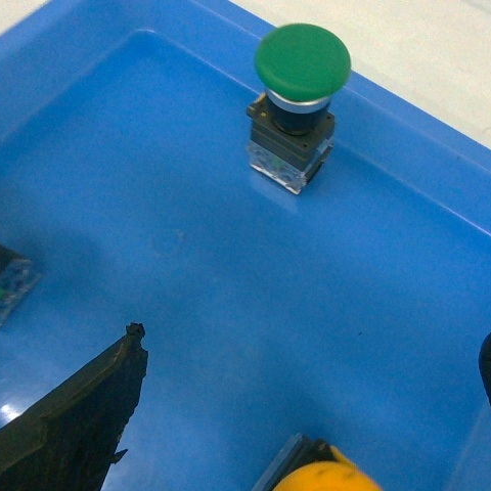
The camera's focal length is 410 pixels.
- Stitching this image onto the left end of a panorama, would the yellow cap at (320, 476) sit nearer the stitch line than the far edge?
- Yes.
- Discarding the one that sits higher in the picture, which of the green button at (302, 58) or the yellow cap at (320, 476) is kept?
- The yellow cap.
